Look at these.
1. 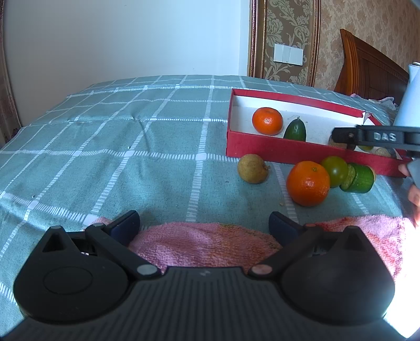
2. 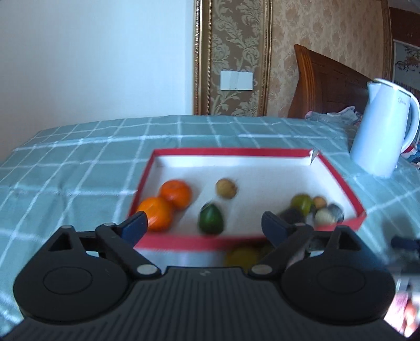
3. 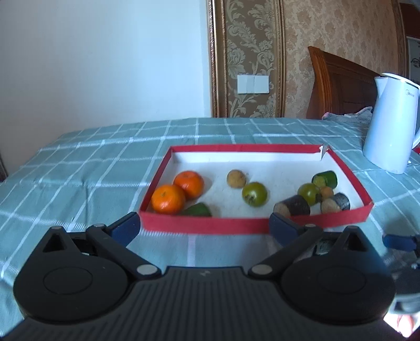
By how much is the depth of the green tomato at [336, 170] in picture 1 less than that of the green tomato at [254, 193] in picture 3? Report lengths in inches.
3.0
